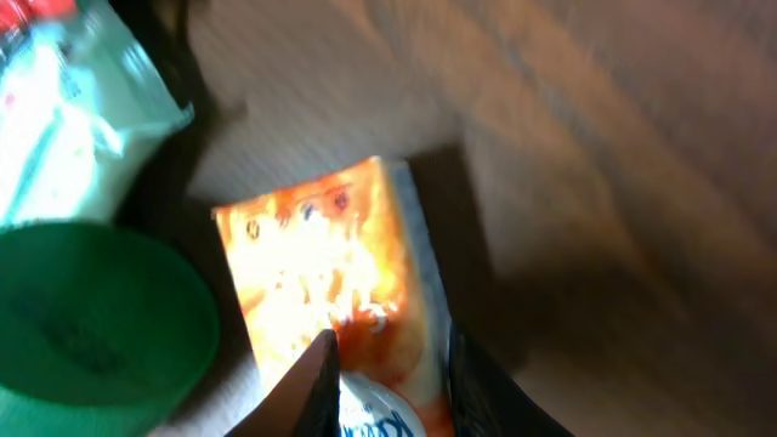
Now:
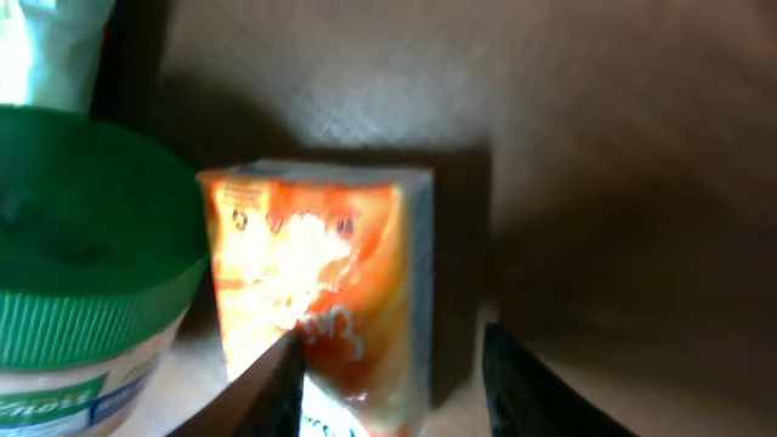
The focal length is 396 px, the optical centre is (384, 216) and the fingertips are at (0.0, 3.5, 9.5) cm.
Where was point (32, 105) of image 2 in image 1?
[77, 217]
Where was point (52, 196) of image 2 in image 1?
[85, 307]
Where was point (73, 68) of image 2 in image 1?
[114, 190]
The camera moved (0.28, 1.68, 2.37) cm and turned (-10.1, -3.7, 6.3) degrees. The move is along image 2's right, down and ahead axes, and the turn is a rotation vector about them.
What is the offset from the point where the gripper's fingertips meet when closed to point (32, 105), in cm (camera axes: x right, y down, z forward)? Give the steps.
Same point in image 1: (77, 217)
Lens distortion: small
Without the rotation = (77, 217) rotated by (10.1, 3.7, -6.3) degrees = (112, 180)
Shift in x = 112 - 32 = 80 px
Pixels from centre = 112 - 384 = -272 px
Depth = (focal length * move right - pixels from centre * move ahead) / shift = (396 * 0.28 - (-272) * 2.37) / 80 = (110.88 - (-644.64)) / 80 = 755.52 / 80 = 9.4 cm
Right of the camera = (x - centre x) * depth / focal length = (32 - 384) * 9.4 / 396 = -8.4 cm
Down from the camera = (y - centre y) * depth / focal length = (105 - 216) * 9.4 / 396 = -2.6 cm
Offset = (right, down, depth) - fingertips = (-8.4, -2.6, 9.4) - (0.0, 3.5, 9.5) = (-8.4, -6.1, -0.1) cm
Would closing now pinch that exact spot? no
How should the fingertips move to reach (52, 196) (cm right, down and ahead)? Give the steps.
Same point in image 1: (85, 307)
Lens distortion: small
Without the rotation = (85, 307) rotated by (10.1, 3.7, -6.3) degrees = (138, 262)
Shift in x = 138 - 52 = 86 px
Pixels from centre = 138 - 384 = -246 px
Depth = (focal length * move right - pixels from centre * move ahead) / shift = (396 * 0.28 - (-246) * 2.37) / 86 = (110.88 - (-583.02)) / 86 = 693.9 / 86 = 8.1 cm
Right of the camera = (x - centre x) * depth / focal length = (52 - 384) * 8.1 / 396 = -6.8 cm
Down from the camera = (y - centre y) * depth / focal length = (196 - 216) * 8.1 / 396 = -0.4 cm
Offset = (right, down, depth) - fingertips = (-6.8, -0.4, 8.1) - (0.0, 3.5, 9.5) = (-6.8, -3.9, -1.4) cm
Would closing now pinch that exact spot? no
